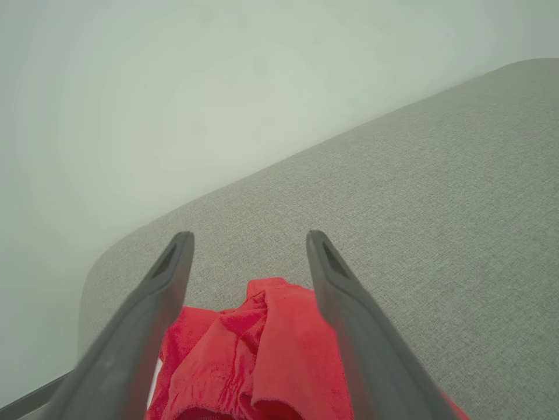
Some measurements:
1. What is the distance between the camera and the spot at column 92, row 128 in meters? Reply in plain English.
The camera is separated from the spot at column 92, row 128 by 0.368 metres.
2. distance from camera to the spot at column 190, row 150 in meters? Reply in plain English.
The camera is separated from the spot at column 190, row 150 by 0.441 metres.
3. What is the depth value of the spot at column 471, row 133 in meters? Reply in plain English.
From the viewpoint of this photo, the spot at column 471, row 133 is 0.357 metres away.
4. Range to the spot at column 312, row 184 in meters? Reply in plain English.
In camera coordinates, the spot at column 312, row 184 has a depth of 0.338 metres.
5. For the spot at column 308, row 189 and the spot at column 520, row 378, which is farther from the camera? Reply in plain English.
Of the spot at column 308, row 189 and the spot at column 520, row 378, the camera is farther from the spot at column 308, row 189.
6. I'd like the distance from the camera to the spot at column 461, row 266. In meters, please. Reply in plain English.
The scene depth at the spot at column 461, row 266 is 0.222 metres.
